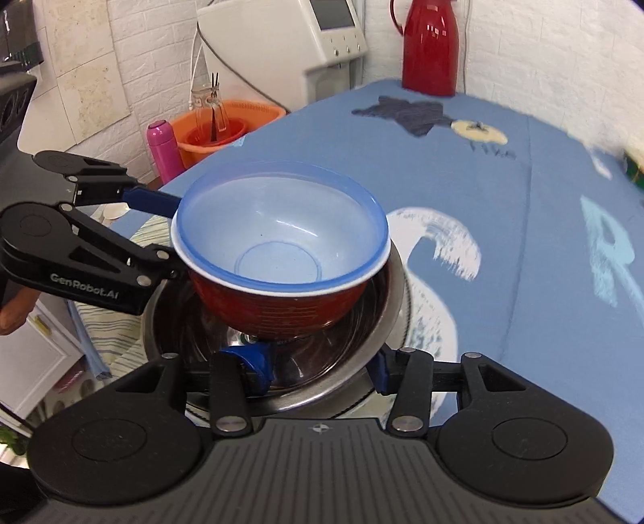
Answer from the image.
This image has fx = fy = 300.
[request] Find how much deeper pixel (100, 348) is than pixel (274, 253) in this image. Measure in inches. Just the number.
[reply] 2.2
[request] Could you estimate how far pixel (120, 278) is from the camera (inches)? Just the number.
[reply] 4.5
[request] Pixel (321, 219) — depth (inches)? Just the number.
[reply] 5.7
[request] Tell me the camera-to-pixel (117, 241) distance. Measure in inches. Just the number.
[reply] 5.0
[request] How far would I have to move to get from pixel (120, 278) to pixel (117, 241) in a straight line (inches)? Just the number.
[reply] 1.0
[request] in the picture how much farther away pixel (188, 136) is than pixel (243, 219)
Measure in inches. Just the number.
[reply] 23.3
